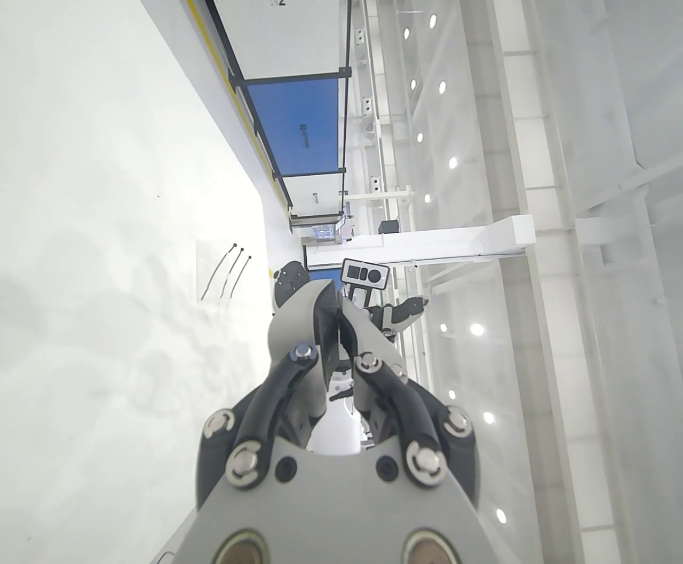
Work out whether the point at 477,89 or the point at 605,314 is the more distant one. The point at 477,89 is the more distant one.
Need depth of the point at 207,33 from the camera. I'd estimate 1.43 m.
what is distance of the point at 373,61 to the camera Somewhere near 4.75 m.
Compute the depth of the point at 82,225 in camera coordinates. Around 0.18 m.
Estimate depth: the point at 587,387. Maybe 2.39 m.
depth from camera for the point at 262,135 That's 2.31 m.
